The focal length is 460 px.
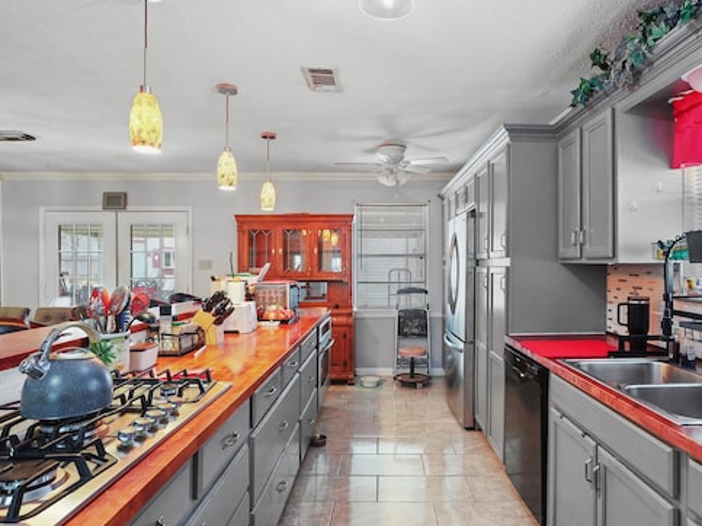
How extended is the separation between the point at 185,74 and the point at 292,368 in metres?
1.87

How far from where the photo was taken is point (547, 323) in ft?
9.39

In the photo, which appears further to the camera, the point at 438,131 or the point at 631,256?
the point at 438,131

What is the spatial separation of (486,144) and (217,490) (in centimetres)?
276

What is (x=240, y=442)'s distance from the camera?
1671mm

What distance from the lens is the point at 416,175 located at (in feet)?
18.4

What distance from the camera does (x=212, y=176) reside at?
5.76 m

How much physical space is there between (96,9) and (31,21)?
0.38m

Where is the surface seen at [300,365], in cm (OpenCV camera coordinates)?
(-32, 65, 295)

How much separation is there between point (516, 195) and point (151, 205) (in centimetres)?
458

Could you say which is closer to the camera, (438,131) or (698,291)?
(698,291)

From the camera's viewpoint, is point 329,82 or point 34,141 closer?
point 329,82

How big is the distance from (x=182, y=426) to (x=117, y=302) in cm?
72

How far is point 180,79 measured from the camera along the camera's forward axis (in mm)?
2922

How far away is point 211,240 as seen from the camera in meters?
5.80

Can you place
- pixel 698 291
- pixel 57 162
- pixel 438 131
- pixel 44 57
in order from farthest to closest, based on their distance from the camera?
pixel 57 162, pixel 438 131, pixel 44 57, pixel 698 291

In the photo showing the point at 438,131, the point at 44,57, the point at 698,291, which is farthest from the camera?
the point at 438,131

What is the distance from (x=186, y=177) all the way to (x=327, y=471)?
4.12 meters

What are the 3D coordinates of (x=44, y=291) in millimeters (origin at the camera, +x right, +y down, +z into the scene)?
(-3732, 349, 5842)

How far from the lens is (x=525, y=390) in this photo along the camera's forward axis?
2.48 m

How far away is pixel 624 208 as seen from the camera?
2251 mm

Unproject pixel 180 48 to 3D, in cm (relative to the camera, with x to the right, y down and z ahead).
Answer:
(-89, -113, 251)

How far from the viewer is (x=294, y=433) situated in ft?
8.81
